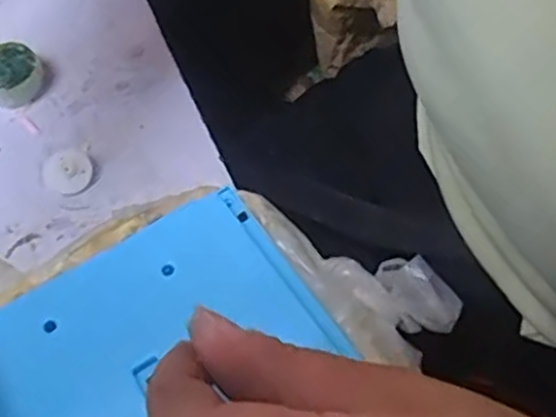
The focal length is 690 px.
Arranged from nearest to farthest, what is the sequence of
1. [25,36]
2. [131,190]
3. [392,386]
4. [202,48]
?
[392,386] → [131,190] → [25,36] → [202,48]

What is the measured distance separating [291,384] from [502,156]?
12.4 cm

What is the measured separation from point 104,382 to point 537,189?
0.158m

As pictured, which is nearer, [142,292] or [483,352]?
[142,292]

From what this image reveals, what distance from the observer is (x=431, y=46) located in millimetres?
248

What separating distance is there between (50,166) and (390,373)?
0.220 meters

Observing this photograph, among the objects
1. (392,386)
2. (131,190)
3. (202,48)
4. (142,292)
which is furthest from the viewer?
(202,48)

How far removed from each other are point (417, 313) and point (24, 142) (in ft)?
0.686

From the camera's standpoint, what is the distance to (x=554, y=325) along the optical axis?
31.4 centimetres

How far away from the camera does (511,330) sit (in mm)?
333

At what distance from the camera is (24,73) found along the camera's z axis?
35.1cm

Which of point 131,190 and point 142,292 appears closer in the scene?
point 142,292

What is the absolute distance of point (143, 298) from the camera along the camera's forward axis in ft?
0.802

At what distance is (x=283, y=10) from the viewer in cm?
114.0

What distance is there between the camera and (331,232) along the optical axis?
0.376 meters

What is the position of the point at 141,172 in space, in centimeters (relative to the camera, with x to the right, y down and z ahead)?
(-6.8, -1.8, 34.0)

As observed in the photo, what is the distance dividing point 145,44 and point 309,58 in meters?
0.829

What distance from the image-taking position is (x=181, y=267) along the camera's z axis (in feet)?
0.823

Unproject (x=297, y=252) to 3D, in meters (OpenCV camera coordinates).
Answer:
(0.008, 0.018, 0.280)

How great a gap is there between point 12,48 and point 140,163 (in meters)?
0.095

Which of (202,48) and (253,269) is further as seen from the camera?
(202,48)

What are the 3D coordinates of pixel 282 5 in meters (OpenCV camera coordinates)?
(0.008, -0.341, 1.136)

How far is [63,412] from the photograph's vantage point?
223mm
